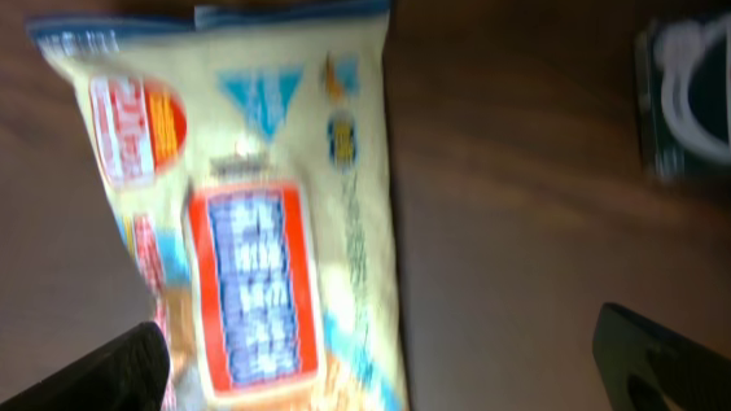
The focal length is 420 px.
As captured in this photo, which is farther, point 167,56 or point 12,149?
point 12,149

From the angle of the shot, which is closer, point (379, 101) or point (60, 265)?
point (379, 101)

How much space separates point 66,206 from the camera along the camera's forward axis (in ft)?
0.663

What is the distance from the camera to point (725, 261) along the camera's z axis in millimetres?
204

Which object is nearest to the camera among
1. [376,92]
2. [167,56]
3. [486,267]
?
[167,56]

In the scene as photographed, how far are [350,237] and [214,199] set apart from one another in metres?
0.056

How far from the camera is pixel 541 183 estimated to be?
0.655ft

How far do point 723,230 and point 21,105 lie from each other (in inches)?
13.46

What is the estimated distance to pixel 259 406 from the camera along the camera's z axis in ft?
0.589

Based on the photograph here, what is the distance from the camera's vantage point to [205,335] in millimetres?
170

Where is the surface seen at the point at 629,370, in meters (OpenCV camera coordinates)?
(0.053, 0.033, 0.083)

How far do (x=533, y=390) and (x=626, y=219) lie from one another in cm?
9.7

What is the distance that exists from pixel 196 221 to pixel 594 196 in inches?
7.09

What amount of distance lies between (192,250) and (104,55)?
0.263 ft

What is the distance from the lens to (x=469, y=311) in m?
0.208

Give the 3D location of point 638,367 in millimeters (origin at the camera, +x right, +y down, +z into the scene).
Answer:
(53, 31, 80)

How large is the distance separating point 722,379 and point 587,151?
0.154 metres

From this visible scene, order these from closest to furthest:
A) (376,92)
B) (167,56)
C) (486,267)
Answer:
(167,56), (376,92), (486,267)

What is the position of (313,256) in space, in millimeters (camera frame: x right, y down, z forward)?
(-21, 21, 173)

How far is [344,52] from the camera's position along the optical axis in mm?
171

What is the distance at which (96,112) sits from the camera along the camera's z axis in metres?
0.159

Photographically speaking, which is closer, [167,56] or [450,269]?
[167,56]

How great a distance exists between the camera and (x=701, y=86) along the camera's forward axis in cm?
16.7
